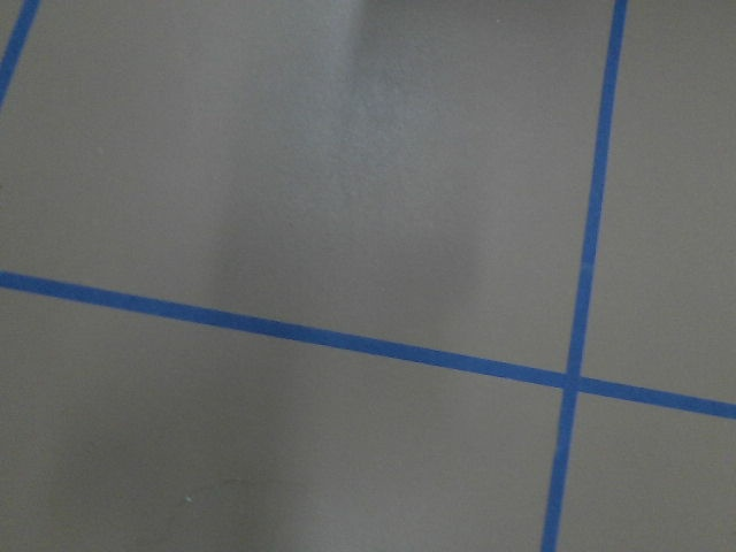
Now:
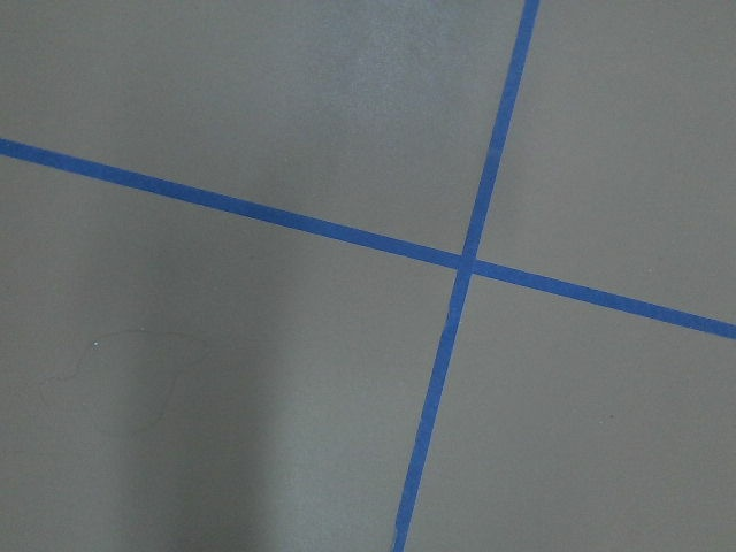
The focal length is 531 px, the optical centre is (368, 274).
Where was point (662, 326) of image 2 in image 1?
out of view
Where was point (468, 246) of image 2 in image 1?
[571, 364]
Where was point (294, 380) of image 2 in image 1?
[406, 521]
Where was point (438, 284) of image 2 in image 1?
[547, 406]
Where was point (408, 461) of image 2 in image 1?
out of view
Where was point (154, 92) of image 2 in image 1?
[250, 227]
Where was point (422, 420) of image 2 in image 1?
out of view
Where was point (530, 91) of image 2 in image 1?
[613, 206]
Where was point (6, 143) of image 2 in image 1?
[98, 286]
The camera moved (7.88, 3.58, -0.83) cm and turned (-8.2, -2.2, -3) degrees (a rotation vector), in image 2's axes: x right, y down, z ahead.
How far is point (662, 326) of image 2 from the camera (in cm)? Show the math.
Match in image 1: out of view, so can't triangulate
Depth ≈ 37.4 cm
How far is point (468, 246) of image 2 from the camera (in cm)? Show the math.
Match in image 1: (571, 364)
Lens distortion: small
Without the rotation = (571, 364) rotated by (8.2, 2.2, 3) degrees = (588, 299)
Shift in x = 588 - 468 = 120 px
Pixels from centre = 588 - 368 = 220 px
Depth = (focal length * move right - pixels from centre * move ahead) / shift = (531 * 7.88 - 220 * (-0.83)) / 120 = (4184.28 - (-182.6)) / 120 = 4366.88 / 120 = 36.4 cm
